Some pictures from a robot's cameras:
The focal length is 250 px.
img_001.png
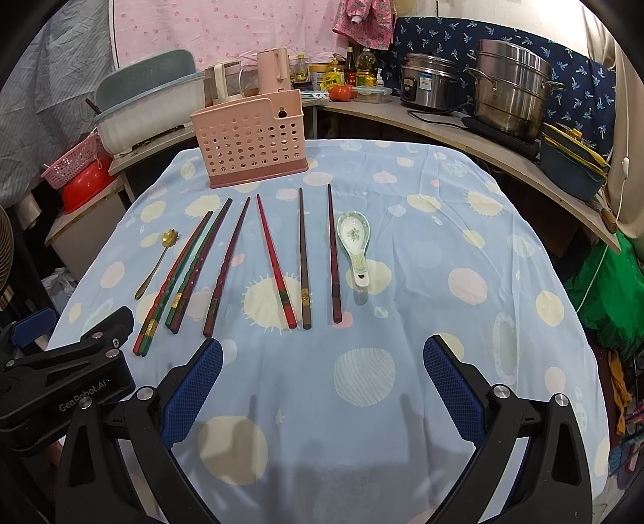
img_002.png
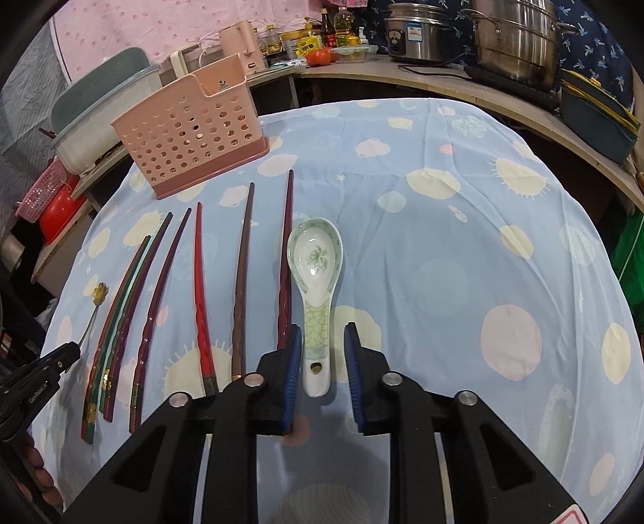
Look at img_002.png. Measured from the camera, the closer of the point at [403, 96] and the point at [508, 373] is the point at [508, 373].
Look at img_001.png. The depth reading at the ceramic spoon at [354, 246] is 10.6 inches.
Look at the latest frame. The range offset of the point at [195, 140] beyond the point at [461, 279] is 4.2 inches.
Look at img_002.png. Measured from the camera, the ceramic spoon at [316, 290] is 6.0 inches away.
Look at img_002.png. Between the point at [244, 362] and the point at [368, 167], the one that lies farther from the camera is the point at [368, 167].
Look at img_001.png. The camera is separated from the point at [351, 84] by 39.5 inches.
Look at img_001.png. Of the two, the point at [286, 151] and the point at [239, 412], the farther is the point at [286, 151].
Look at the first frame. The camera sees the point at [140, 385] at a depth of 6.3 inches.
